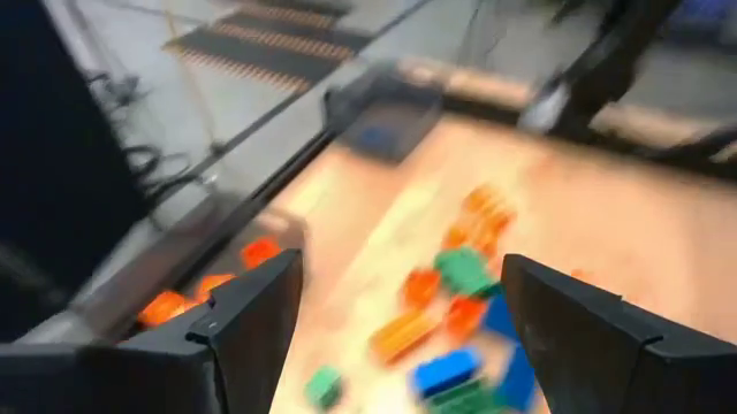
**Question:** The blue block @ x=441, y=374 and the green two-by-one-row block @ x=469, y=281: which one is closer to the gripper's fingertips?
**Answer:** The blue block.

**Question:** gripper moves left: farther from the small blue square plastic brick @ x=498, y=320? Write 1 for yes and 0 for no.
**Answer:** 1

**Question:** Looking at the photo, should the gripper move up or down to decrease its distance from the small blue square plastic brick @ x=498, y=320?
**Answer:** Down.

